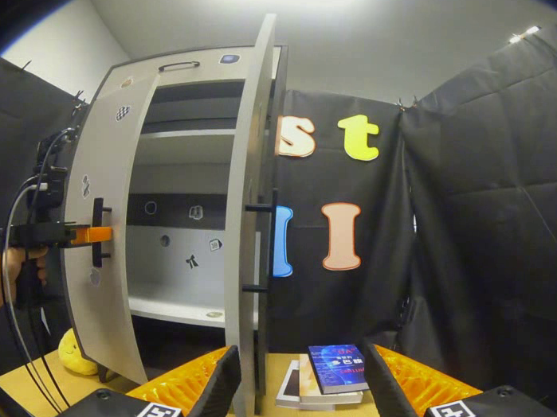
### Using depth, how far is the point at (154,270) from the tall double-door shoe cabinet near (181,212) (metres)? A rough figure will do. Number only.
0.23

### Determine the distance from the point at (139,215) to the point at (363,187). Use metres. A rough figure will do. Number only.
0.87

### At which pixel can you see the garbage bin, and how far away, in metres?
Can't see any garbage bin.

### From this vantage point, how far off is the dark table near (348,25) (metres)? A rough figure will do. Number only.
Not in this picture.

